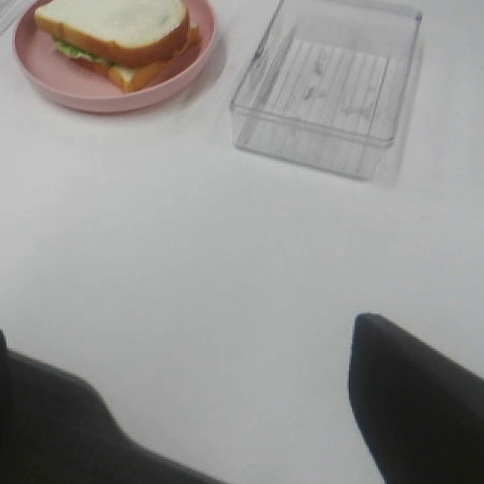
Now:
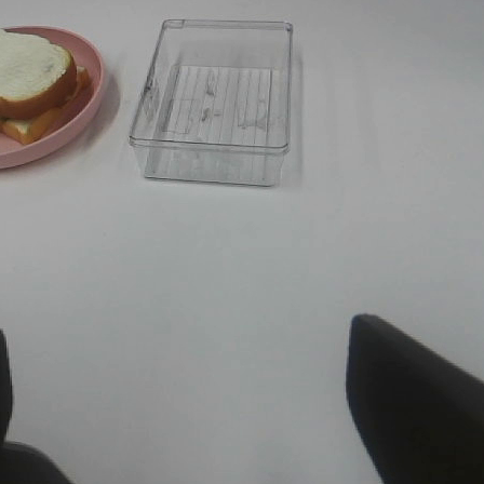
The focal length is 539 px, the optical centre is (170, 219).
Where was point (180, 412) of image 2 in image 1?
[229, 378]
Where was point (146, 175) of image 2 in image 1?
[238, 144]
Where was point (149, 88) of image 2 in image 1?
[259, 55]
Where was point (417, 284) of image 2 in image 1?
out of view
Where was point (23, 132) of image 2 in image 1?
[126, 80]
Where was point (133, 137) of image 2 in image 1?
[234, 103]
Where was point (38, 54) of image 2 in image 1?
[156, 4]
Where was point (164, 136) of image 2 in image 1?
[263, 108]
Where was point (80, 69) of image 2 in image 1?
[193, 26]
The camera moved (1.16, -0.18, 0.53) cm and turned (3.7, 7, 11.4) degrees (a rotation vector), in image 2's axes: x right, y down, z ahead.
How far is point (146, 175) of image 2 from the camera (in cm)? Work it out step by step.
Match in image 1: (238, 144)
Lens distortion: small
Without the rotation = (238, 144) rotated by (-3.7, -7, -11.4) degrees = (159, 174)
Shift in x = 159 - 146 = 13 px
Pixels from centre = 159 - 170 = -11 px
Depth = (focal length * move right - pixels from centre * move ahead) / shift = (539 * 1.16 - (-11) * 0.53) / 13 = (625.24 - (-5.83)) / 13 = 631.07 / 13 = 48.5 cm
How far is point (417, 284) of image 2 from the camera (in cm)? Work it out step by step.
Match in image 1: out of view, so can't triangulate
Depth ~ 40.0 cm
